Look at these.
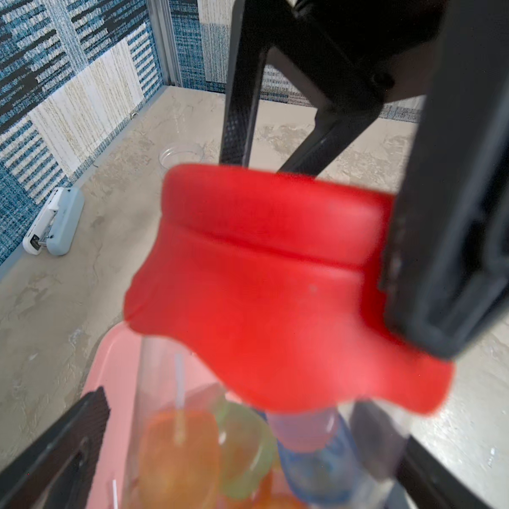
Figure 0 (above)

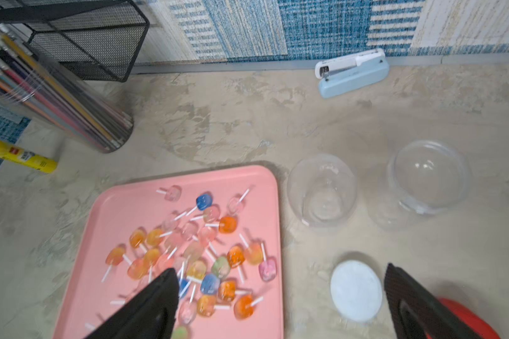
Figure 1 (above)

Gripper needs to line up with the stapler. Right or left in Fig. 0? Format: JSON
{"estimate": "left"}
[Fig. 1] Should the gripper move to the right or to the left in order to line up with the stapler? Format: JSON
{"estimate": "right"}
